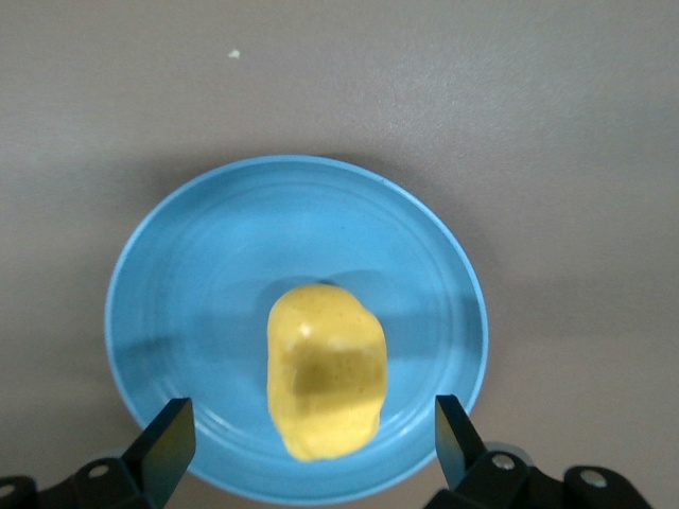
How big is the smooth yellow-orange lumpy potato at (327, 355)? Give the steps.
Actual size ≈ 8.5 cm
Edges: (327, 284), (327, 457)
Size in pixels = 457 − 284 = 173 px
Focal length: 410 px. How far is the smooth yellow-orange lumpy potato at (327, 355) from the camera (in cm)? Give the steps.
Depth = focal length × actual size ÷ size in pixels = 410 × 8.5 ÷ 173 = 20.1 cm
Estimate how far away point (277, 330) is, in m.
0.202
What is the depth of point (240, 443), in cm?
24.5
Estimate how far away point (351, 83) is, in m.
0.202
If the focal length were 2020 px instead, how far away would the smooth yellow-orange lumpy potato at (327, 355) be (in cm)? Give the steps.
Depth = focal length × actual size ÷ size in pixels = 2020 × 8.5 ÷ 173 = 99.2 cm
